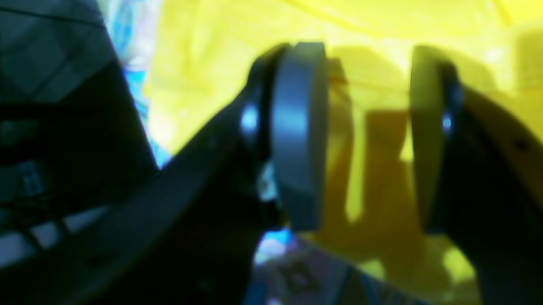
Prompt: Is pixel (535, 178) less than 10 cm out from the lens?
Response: yep

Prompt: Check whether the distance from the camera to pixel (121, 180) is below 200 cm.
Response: yep

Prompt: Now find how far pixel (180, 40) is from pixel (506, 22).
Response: 11 cm

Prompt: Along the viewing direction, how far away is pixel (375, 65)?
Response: 14 cm

